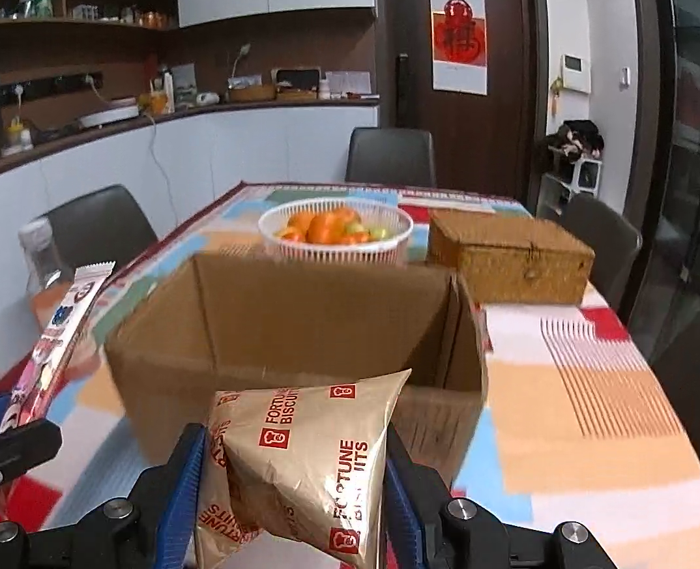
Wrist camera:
Prompt: Distance of pixel (450, 146) from camera < 500 cm?
Response: Yes.

Prompt: Work out how far pixel (596, 337) is from the camera's viewpoint. Tell me briefly.
Response: It's about 51.8 cm away.

Prompt: Give me the direct distance from pixel (121, 540) to pixel (175, 216). Tell me briefly.
Response: Roughly 188.8 cm.

